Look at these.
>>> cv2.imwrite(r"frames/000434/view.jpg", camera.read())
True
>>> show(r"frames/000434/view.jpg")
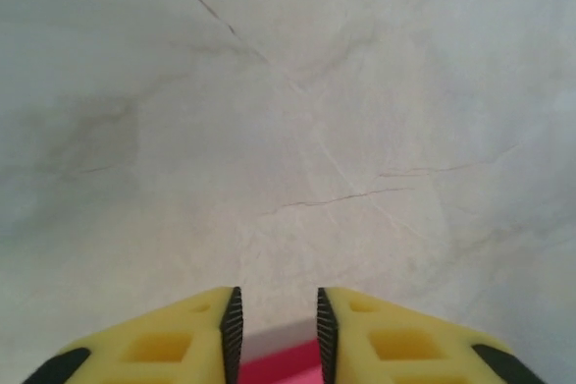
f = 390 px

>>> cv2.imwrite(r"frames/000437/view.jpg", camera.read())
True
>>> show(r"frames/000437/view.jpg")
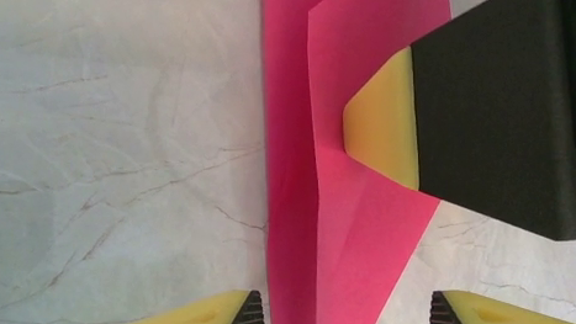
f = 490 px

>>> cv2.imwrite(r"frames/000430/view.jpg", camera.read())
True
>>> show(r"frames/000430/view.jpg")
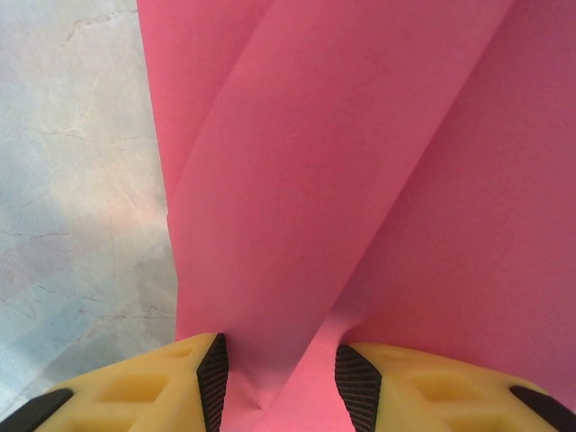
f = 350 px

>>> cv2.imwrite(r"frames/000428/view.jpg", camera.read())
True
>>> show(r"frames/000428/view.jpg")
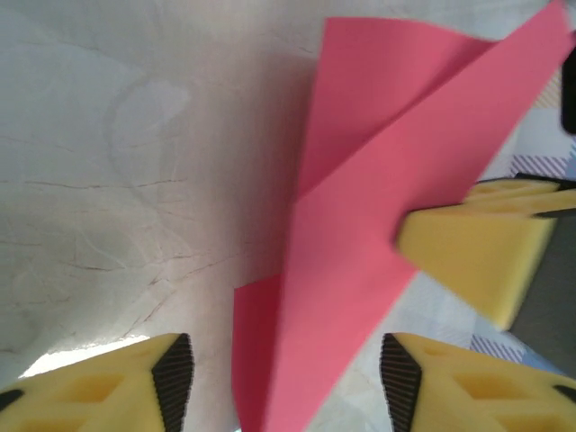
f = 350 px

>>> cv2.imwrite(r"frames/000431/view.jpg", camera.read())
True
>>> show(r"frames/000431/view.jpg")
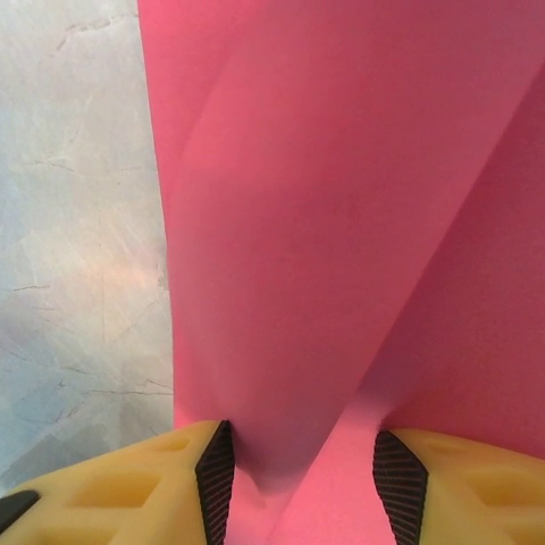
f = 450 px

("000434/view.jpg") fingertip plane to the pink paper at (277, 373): 0.02 m
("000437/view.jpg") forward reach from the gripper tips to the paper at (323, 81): 0.08 m
